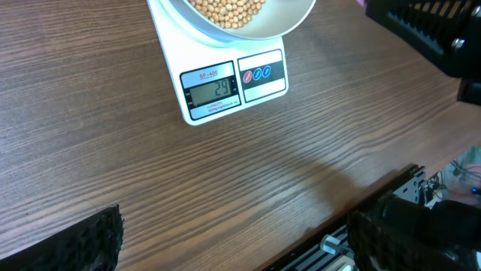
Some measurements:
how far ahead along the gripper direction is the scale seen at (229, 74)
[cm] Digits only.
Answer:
22
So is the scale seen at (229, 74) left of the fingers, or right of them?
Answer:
left
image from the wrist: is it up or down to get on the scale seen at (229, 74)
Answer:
up
